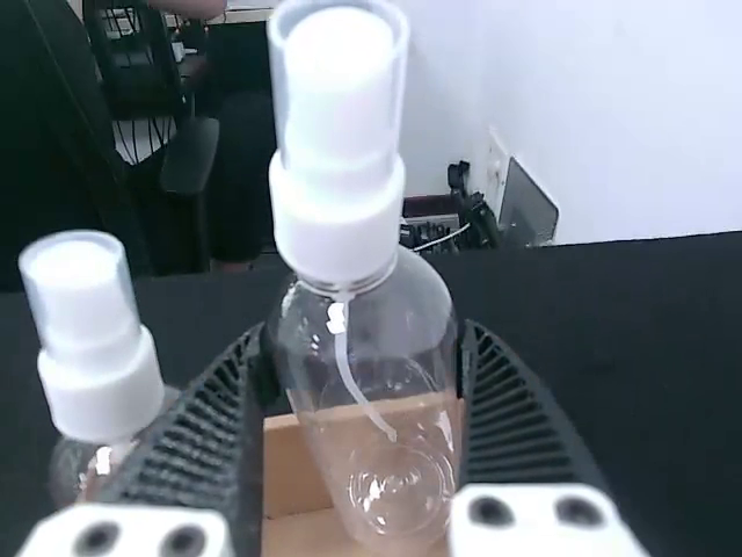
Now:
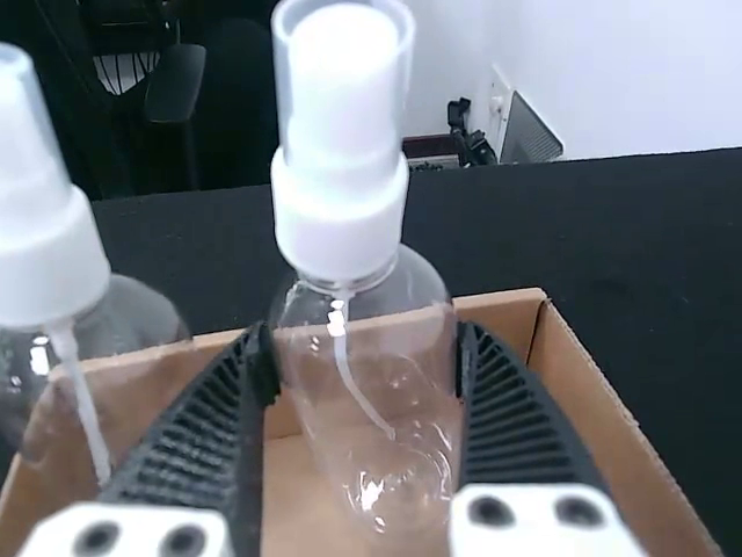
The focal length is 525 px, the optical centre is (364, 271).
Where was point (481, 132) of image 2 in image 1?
[480, 194]
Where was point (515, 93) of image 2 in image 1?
[511, 159]
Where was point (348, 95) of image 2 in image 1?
moved
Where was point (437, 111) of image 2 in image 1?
[438, 173]
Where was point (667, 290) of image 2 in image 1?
[646, 377]
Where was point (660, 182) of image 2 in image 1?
[640, 270]
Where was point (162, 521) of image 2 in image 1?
on the gripper
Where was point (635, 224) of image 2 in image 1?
[617, 311]
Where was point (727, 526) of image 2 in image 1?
out of view
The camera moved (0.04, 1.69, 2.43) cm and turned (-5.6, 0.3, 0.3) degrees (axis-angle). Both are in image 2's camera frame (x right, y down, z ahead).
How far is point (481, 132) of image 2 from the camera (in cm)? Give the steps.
Same point in image 1: (480, 194)
Lens distortion: small
Corrected for the turn = (480, 194) rotated by (5.6, -0.3, -0.3) degrees = (479, 140)
Shift in y = 140 - 132 = 8 px, too small to triangulate
Depth by eye ≈ 163.3 cm
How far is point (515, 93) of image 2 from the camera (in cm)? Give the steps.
Same point in image 1: (511, 159)
Lens distortion: small
Corrected for the turn = (511, 159) rotated by (5.6, -0.3, -0.3) degrees = (511, 103)
Shift in y = 103 - 93 = 10 px
Pixels from centre = 103 - 271 = -168 px
Depth = (focal length * move down - pixels from centre * move ahead) / shift = (525 * 1.69 - (-168) * 2.43) / 10 = (887.25 - (-408.24)) / 10 = 1295.49 / 10 = 129.5 cm
